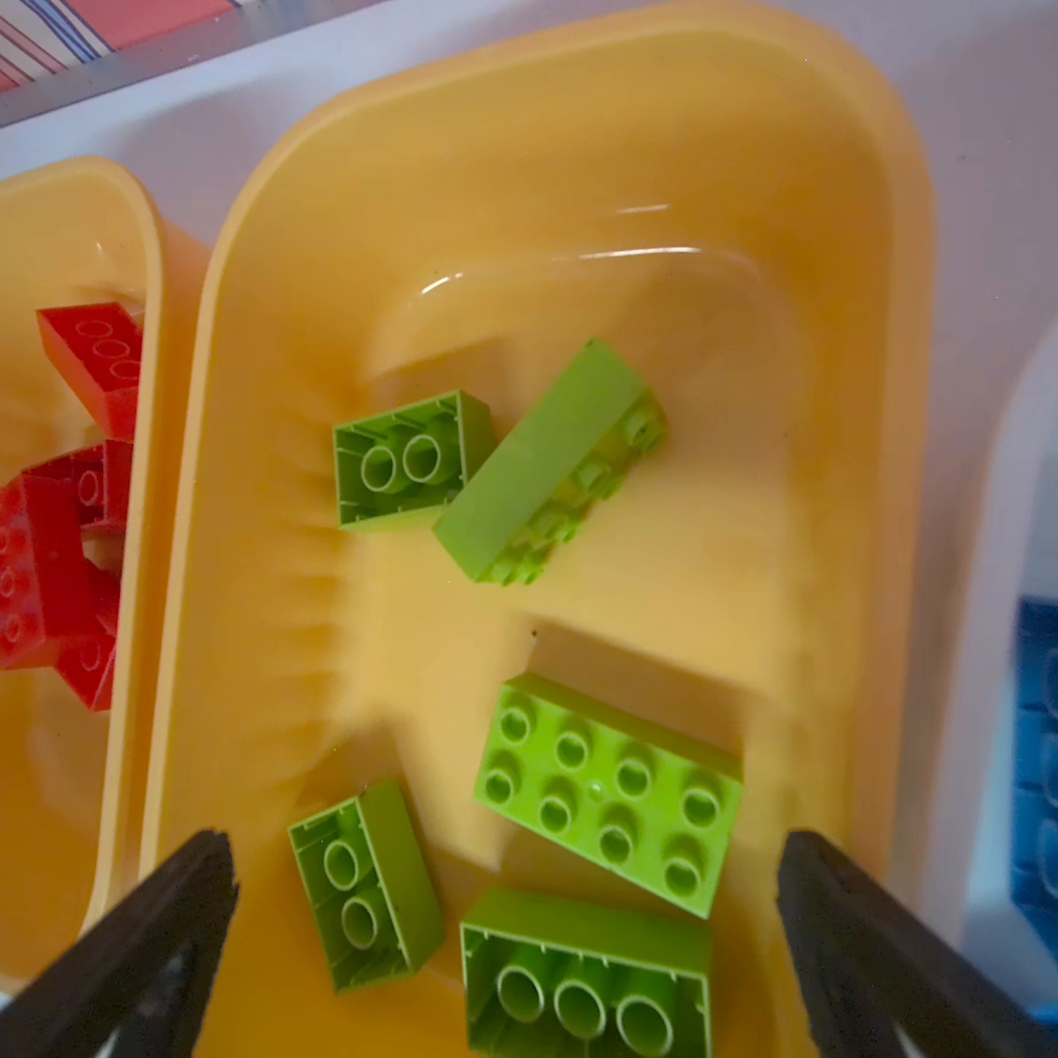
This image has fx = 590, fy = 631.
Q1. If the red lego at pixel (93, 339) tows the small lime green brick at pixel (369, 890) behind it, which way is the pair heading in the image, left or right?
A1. Left.

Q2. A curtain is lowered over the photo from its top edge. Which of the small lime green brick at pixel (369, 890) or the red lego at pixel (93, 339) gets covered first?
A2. The red lego.

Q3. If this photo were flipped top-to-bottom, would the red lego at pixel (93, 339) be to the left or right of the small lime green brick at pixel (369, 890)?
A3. Left.

